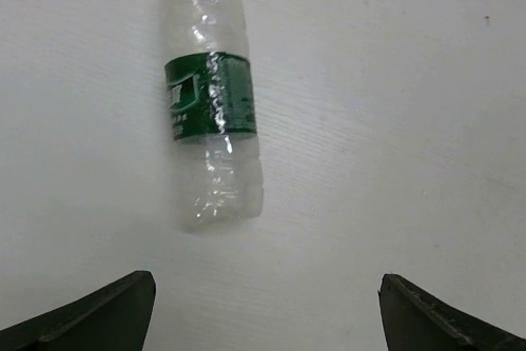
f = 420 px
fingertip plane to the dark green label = 0.169 m.
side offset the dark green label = Left 0.043 m.
